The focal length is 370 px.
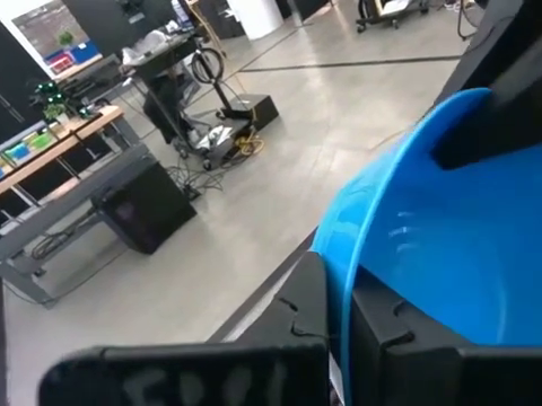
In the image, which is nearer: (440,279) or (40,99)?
(440,279)

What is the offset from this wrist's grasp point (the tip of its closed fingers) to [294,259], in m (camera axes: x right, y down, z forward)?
(0.104, 0.275, 1.781)

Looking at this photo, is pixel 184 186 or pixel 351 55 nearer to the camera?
pixel 184 186

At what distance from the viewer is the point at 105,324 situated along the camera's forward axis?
7.146 feet

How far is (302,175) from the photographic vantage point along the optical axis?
8.144 feet

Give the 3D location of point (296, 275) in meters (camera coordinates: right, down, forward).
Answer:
(0.006, 0.018, 0.089)

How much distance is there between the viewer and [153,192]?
2.46 m

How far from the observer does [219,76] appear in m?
3.08

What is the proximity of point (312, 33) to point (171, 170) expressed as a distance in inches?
125.77

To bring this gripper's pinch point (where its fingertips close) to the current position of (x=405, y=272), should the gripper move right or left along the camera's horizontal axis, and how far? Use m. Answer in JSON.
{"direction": "right", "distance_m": 0.037}

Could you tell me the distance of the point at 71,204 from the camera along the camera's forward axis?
8.420ft

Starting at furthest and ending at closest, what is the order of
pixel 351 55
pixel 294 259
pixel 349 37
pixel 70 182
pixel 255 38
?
pixel 255 38 > pixel 349 37 > pixel 351 55 > pixel 70 182 > pixel 294 259

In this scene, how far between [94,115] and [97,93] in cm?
68.6

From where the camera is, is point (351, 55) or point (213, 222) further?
point (351, 55)

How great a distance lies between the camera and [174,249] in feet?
8.05

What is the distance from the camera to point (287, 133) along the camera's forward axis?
306.6cm

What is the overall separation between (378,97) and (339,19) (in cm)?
274.7

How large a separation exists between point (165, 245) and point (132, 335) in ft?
2.28

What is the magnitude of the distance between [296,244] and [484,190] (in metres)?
1.84

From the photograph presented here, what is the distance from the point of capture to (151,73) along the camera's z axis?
9.306 ft

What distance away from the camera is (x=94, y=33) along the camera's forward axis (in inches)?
100.64

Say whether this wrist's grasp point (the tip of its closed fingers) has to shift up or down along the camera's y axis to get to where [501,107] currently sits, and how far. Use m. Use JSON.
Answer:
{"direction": "up", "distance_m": 0.050}

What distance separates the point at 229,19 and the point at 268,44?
0.84m

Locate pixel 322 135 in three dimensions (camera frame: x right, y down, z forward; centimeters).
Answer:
(39.9, -51.4, 278.6)

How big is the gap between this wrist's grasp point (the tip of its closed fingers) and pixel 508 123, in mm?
71

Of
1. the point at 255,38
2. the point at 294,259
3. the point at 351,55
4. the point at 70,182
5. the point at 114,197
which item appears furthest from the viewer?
the point at 255,38

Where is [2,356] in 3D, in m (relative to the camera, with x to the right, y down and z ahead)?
(-1.643, 0.950, 2.367)
